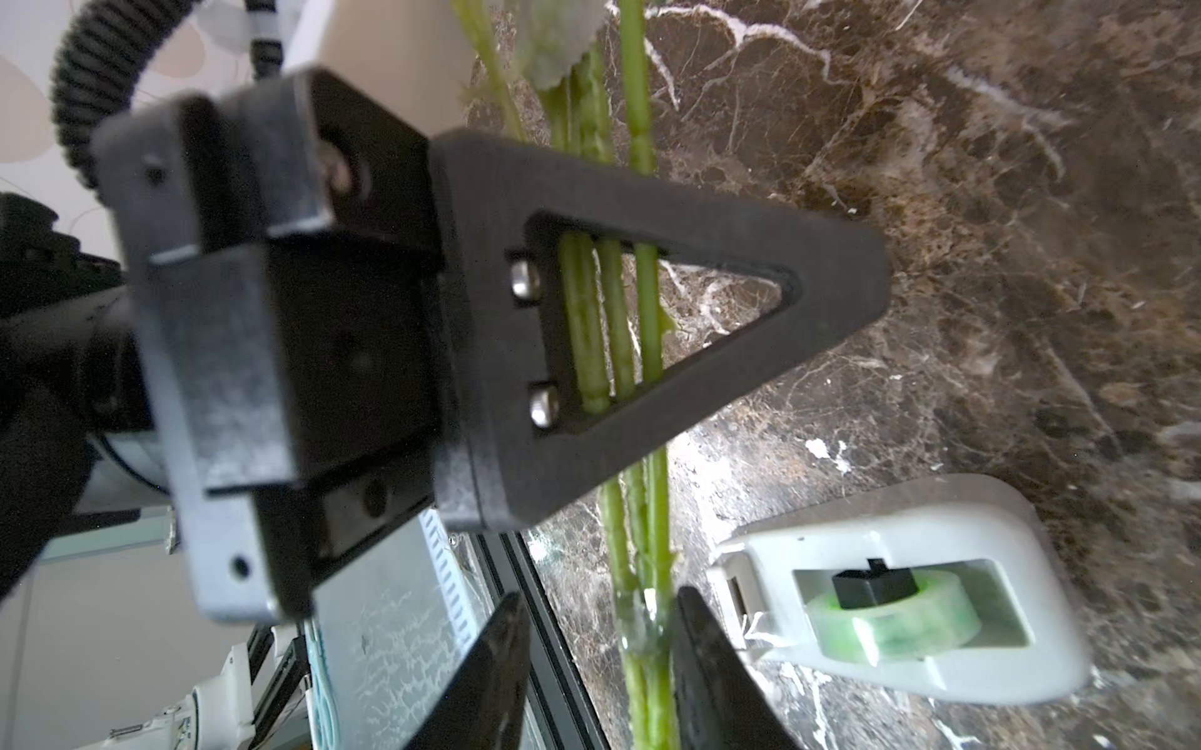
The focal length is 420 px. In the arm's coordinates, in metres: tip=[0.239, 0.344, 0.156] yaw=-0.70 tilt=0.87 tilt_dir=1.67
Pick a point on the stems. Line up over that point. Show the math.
Stems: at (643, 505)
Spot straight below the gripper: (607, 609)
Error right in the image ≈ 0.011 m
Error up in the image ≈ 0.023 m
Image right, in the arm's axes = (cos(yaw), sin(yaw)) = (cos(-0.70), sin(-0.70)) = (0.765, -0.644)
Image up, in the arm's axes = (-sin(yaw), cos(yaw)) = (0.644, 0.765)
Move = error right × image right + error up × image up = 0.011 × (0.765, -0.644) + 0.023 × (0.644, 0.765) = (0.023, 0.011) m
Target = tip + move = (0.239, 0.344) + (0.023, 0.011) = (0.262, 0.355) m
Length of the move = √(0.023² + 0.011²) = 0.025 m
Lined up before the move (within 0.02 m)? 0.025 ≥ 0.02, so no
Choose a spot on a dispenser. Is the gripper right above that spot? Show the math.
Dispenser: at (910, 584)
Spot straight below the gripper: (607, 609)
Error right in the image ≈ 0.049 m
Error up in the image ≈ -0.008 m (measured parallel to the ground, though from here the point appears above the landing spot)
Image right, in the arm's axes = (cos(yaw), sin(yaw)) = (cos(-0.70), sin(-0.70)) = (0.765, -0.644)
Image up, in the arm's axes = (-sin(yaw), cos(yaw)) = (0.644, 0.765)
Move = error right × image right + error up × image up = 0.049 × (0.765, -0.644) + (-0.008) × (0.644, 0.765) = (0.032, -0.038) m
Target = tip + move = (0.239, 0.344) + (0.032, -0.038) = (0.271, 0.306) m
Length of the move = √(0.032² + (-0.038)²) = 0.050 m
Lined up (within 0.02 m)? 0.050 ≥ 0.02, so no
